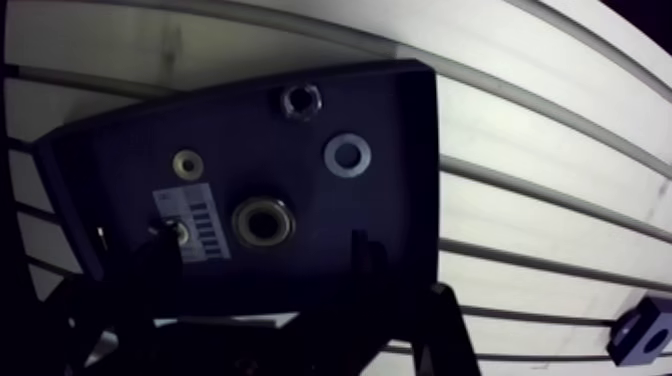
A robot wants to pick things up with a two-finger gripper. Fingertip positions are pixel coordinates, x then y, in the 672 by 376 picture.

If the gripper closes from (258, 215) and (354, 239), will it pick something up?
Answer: No

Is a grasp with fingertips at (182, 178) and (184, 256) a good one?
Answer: No

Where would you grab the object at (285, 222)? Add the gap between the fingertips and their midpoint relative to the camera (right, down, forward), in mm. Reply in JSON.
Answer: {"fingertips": [[217, 204], [313, 230]], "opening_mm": 54, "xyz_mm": [-36, 10, 205]}

